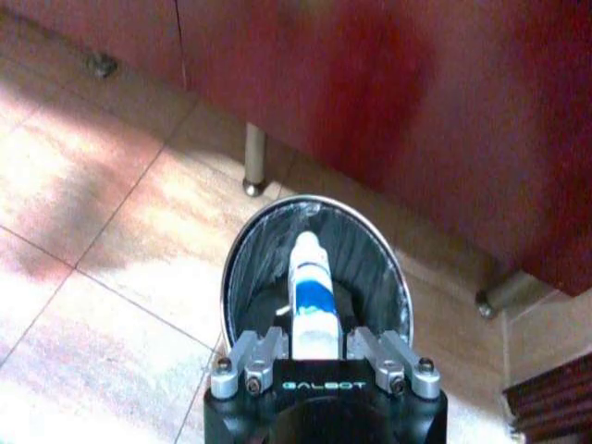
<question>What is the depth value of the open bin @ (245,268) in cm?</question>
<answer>approximately 40.4 cm</answer>
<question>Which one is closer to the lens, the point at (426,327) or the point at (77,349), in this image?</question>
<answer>the point at (77,349)</answer>
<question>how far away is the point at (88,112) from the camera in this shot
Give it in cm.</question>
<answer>approximately 74.8 cm</answer>
